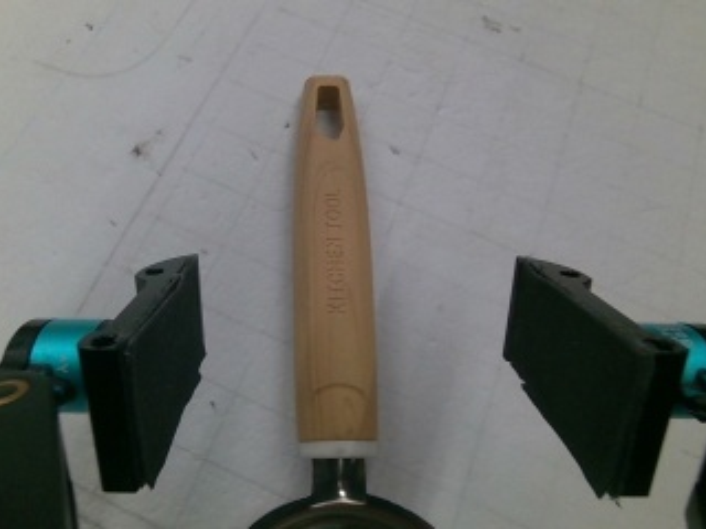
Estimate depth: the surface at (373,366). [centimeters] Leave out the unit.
13.2
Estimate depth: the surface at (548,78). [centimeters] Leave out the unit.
19.3
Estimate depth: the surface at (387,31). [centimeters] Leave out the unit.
19.0
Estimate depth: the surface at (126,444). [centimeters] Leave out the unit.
6.7
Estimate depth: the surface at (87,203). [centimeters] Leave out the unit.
15.1
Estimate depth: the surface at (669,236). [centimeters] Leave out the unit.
17.7
